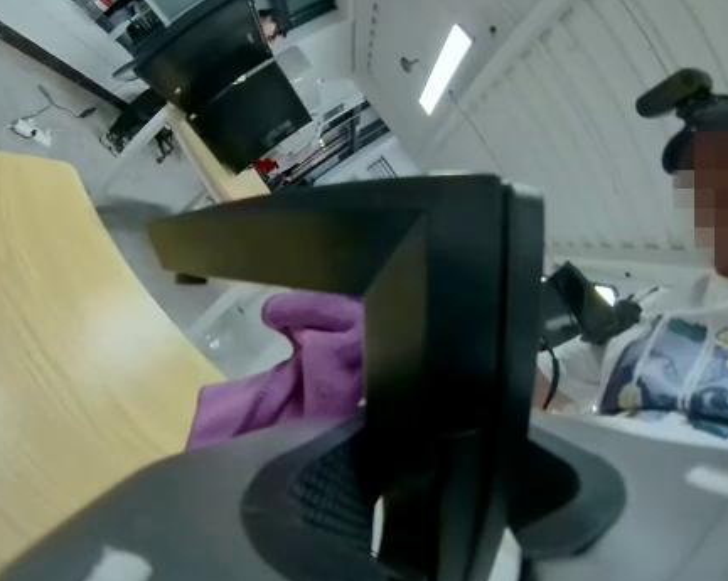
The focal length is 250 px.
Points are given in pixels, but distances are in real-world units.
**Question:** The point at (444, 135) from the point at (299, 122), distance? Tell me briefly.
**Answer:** Somewhere around 2.35 metres.

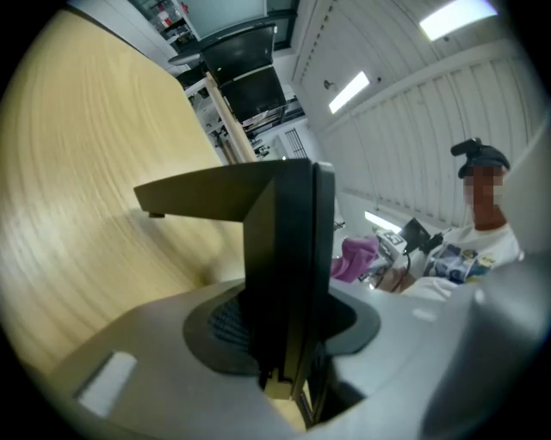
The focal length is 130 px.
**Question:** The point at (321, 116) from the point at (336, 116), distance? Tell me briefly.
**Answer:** Somewhere around 0.63 metres.

